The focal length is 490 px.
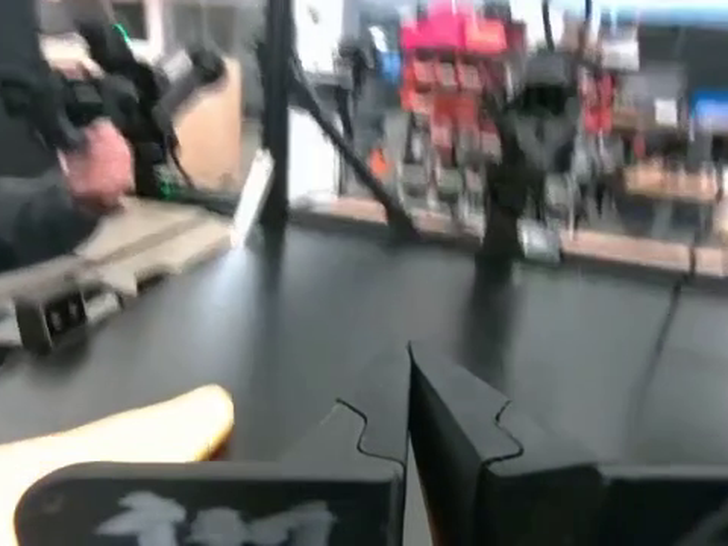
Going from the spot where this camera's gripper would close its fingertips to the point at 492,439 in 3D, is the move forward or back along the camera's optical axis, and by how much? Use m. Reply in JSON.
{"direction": "back", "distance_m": 0.046}

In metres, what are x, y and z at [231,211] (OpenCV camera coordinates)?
(-0.224, -0.104, 0.826)

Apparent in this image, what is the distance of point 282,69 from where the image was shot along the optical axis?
2.309 feet

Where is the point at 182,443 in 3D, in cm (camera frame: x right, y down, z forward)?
(-11.1, 10.5, 29.9)

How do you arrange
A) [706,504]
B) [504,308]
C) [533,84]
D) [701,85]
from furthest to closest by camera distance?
[701,85] → [504,308] → [533,84] → [706,504]

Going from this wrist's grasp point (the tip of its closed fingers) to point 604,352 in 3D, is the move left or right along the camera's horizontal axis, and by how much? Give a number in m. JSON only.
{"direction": "right", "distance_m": 0.230}

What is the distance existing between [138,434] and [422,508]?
0.597 ft

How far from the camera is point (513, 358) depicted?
46.1 centimetres

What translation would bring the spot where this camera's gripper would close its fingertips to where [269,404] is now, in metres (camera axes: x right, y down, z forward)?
(-0.080, 0.079, 0.256)

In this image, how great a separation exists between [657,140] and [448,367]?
304.5 cm

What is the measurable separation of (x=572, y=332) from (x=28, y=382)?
1.642 ft

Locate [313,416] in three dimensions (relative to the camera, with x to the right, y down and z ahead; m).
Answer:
(-0.037, 0.104, 0.357)

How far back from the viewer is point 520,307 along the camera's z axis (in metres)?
0.57

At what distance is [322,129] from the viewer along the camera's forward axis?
2.425ft

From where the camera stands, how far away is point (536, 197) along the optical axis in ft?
2.31

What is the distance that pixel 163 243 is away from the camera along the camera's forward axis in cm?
65.6

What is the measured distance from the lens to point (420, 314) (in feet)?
1.75

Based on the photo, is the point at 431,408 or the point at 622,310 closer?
the point at 431,408

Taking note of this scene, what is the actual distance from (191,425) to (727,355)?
0.52 meters

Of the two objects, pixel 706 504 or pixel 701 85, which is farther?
pixel 701 85

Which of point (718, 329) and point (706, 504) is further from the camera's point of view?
point (718, 329)

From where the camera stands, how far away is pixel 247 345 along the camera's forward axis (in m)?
0.44

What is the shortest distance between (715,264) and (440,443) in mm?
824

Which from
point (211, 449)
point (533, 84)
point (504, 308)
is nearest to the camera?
point (211, 449)

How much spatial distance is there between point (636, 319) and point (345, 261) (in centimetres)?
36.1

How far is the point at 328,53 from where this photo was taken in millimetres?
3347

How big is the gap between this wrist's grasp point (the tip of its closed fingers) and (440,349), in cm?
36.6
